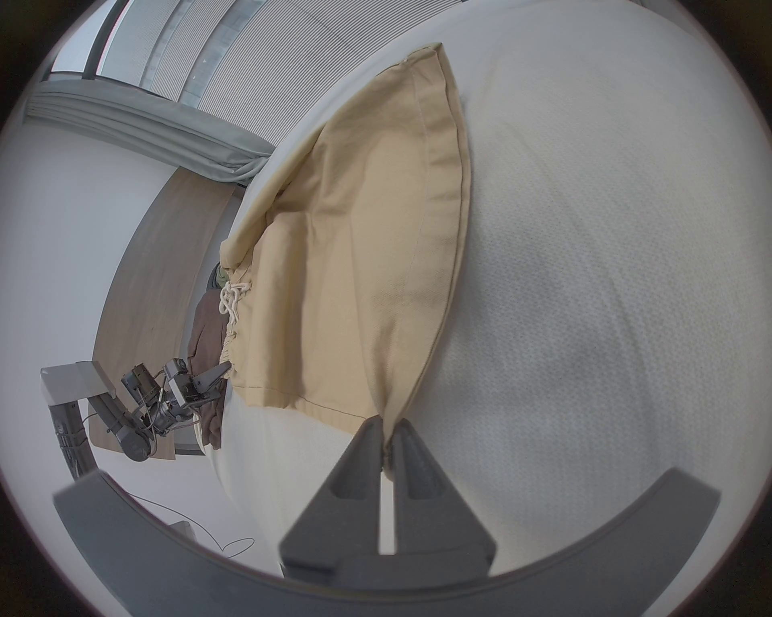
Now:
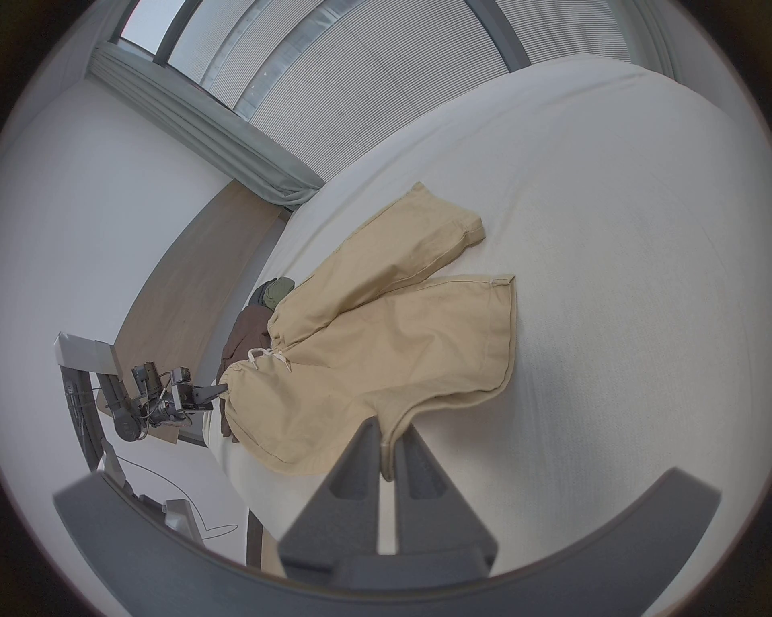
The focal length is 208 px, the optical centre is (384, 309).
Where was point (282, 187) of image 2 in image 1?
[230, 162]
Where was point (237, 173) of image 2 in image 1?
[181, 160]
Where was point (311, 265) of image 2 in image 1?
hidden
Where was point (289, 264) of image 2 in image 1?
hidden
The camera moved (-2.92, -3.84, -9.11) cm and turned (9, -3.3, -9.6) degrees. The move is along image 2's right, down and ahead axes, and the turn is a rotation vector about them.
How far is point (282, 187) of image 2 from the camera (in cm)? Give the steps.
Match in image 1: (230, 162)
Lens distortion: too large to triangulate
Estimated depth ≈ 109.2 cm
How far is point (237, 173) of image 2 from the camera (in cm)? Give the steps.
Match in image 1: (181, 160)
Lens distortion: too large to triangulate
Estimated depth ≈ 95.6 cm
